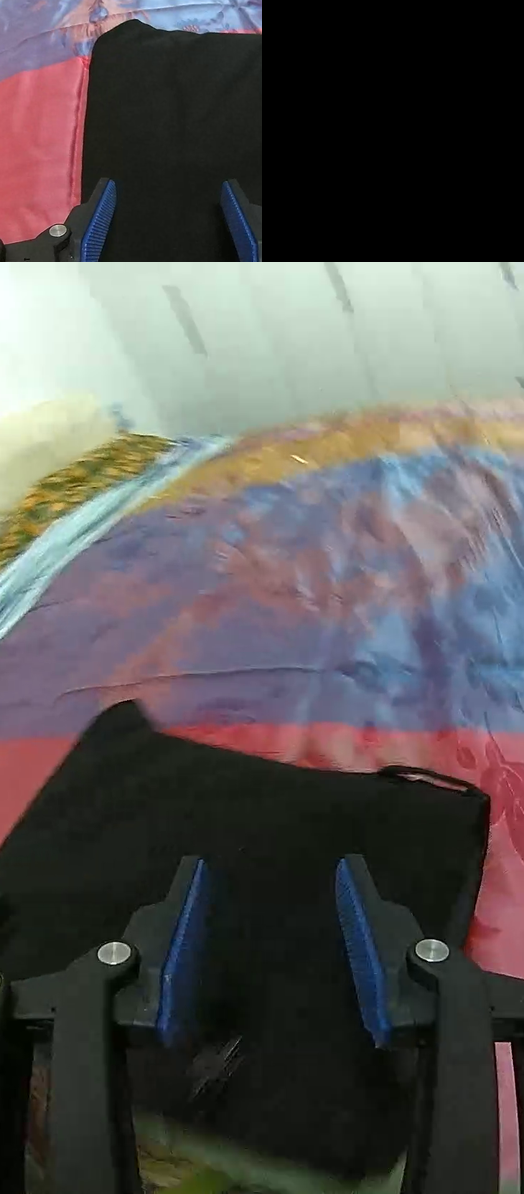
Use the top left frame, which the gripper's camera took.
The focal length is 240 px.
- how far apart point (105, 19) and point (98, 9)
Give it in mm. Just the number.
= 32
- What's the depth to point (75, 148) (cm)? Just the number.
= 20.7
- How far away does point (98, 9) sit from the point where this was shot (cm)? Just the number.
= 31.4
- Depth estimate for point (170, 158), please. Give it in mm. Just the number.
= 152
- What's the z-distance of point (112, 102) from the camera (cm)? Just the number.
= 18.5
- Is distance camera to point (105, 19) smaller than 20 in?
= yes
